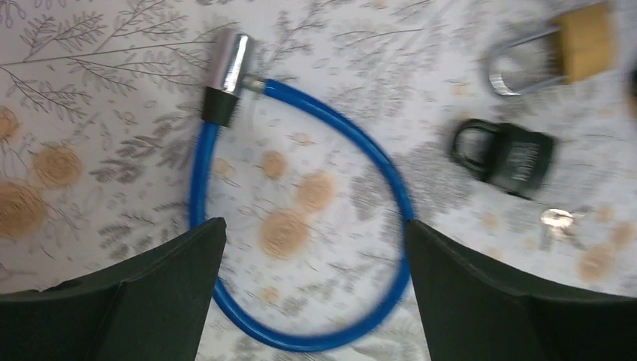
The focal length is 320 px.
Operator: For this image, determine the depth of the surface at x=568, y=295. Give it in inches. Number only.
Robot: 2.7
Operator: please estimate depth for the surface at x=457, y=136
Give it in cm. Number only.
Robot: 26.2
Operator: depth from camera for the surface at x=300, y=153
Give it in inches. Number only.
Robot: 9.7
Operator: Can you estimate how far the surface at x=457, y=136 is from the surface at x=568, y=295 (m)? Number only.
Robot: 0.212
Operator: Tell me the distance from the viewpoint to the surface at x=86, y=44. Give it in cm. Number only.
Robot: 20.5
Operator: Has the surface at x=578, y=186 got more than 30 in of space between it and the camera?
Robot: No
